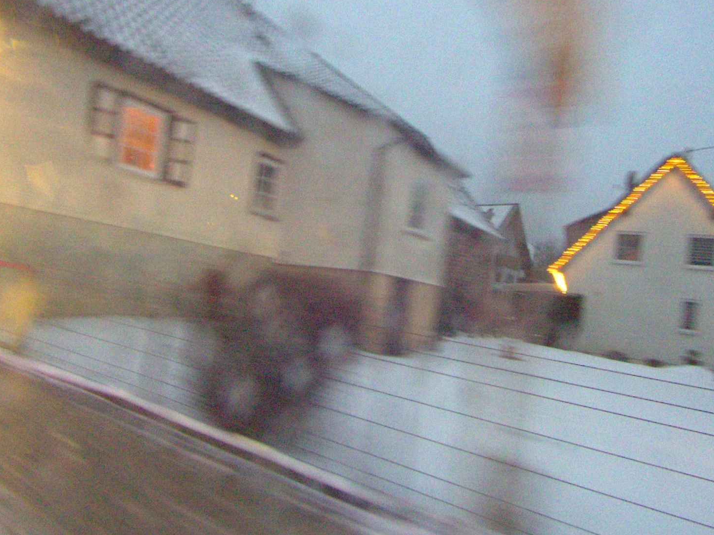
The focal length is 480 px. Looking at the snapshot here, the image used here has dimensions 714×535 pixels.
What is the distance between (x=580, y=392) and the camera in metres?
7.77

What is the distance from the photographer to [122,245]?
8.95m

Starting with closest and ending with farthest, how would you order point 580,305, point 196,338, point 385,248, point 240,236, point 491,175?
1. point 491,175
2. point 196,338
3. point 385,248
4. point 240,236
5. point 580,305

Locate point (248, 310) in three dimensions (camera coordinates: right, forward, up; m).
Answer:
(-0.90, 4.05, -0.35)

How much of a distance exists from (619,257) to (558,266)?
2644 mm

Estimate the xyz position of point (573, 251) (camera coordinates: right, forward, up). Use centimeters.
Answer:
(979, 2147, 68)

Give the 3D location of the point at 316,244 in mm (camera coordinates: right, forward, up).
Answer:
(-910, 11149, 491)

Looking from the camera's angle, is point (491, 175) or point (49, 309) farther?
point (49, 309)

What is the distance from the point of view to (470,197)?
77.5ft

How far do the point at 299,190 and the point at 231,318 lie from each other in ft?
26.0

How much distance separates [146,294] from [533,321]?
27.7 ft

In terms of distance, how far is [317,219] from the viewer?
1123 cm

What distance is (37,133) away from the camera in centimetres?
786

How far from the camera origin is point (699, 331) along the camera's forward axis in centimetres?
1949

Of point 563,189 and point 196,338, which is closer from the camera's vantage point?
point 563,189

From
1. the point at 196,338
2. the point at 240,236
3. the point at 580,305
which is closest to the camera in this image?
the point at 196,338

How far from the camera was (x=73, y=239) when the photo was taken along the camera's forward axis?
8.31 m

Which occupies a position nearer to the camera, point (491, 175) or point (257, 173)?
point (491, 175)

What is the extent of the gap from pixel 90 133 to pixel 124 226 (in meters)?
1.57

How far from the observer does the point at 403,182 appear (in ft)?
35.1

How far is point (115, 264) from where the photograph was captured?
8.87m

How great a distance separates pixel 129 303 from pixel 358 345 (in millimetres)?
6915

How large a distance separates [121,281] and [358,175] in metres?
5.14
